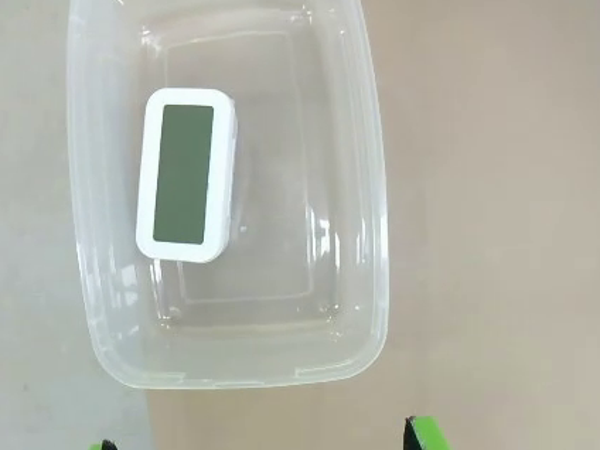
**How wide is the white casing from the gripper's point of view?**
7.3 cm

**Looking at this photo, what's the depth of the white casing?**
38.1 cm

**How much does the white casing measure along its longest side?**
13.6 cm

